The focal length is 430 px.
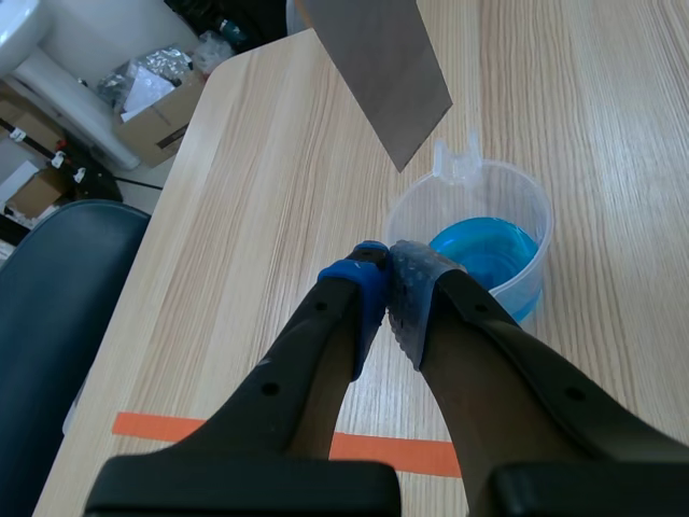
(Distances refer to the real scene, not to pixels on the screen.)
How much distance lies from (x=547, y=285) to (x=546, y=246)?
3.52 inches

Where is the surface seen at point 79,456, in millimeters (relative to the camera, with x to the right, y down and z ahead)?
(-247, 174, 384)

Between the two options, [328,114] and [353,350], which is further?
[328,114]

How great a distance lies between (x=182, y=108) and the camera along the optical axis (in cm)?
189.7

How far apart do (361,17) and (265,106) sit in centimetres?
43.1

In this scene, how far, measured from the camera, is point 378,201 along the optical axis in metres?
0.386

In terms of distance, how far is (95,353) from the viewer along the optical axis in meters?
0.513

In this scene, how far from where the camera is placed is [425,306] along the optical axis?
0.106 meters

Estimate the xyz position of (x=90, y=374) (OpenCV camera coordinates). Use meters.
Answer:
(-0.263, 0.111, 0.430)

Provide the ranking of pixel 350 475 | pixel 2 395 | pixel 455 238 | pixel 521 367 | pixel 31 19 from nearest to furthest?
1. pixel 350 475
2. pixel 521 367
3. pixel 455 238
4. pixel 2 395
5. pixel 31 19

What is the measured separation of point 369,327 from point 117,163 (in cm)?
233.4

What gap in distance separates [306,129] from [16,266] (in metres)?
0.362

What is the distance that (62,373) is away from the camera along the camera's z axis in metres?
0.483

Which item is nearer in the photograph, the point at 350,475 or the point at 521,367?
the point at 350,475

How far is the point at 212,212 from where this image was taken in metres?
0.478

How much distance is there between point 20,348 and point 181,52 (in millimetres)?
1897

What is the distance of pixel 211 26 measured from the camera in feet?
6.535

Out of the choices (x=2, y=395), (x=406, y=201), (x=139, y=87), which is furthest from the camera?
(x=139, y=87)

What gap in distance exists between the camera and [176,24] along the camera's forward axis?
1991 millimetres

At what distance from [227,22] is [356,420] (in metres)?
2.135

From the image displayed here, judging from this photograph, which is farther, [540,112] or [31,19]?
[31,19]

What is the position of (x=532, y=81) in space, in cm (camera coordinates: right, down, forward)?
(16.7, -16.7, 38.0)

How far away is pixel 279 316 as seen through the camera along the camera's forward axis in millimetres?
369
